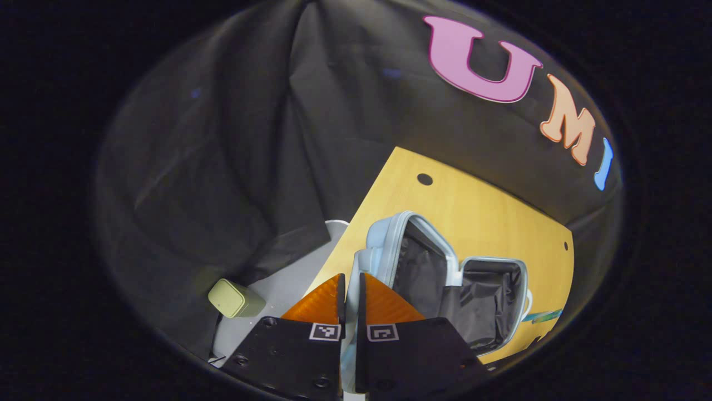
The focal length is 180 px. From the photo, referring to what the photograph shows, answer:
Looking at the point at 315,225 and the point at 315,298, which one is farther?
the point at 315,225

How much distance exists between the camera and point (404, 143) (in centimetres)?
62.4

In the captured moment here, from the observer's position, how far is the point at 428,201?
0.493 metres

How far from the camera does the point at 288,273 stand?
3.385ft

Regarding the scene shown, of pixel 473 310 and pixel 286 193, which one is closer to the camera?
pixel 473 310

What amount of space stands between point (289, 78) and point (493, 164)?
78.7cm

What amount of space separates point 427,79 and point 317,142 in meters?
0.518

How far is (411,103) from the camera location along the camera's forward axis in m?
0.467

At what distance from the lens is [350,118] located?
0.599 metres

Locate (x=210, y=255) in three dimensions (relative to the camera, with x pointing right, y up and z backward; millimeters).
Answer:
(-599, -249, -525)

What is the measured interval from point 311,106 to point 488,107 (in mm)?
597

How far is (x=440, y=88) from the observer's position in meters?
0.369

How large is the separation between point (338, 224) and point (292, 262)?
44.0cm

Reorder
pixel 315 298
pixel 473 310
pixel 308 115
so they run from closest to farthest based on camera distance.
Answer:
pixel 315 298 → pixel 473 310 → pixel 308 115

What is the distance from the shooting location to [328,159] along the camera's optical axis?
0.784 m

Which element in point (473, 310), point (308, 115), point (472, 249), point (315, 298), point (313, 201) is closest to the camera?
point (315, 298)

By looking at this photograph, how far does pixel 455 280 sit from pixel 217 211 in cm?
70.8

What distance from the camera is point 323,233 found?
3.550 ft

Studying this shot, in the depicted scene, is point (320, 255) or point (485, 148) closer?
point (485, 148)

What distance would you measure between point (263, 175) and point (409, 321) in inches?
26.61

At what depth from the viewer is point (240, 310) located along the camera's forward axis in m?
0.634

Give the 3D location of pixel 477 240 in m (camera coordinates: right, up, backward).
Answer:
(0.345, -0.122, -0.406)

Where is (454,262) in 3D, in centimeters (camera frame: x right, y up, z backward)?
(19.9, -13.6, -30.0)
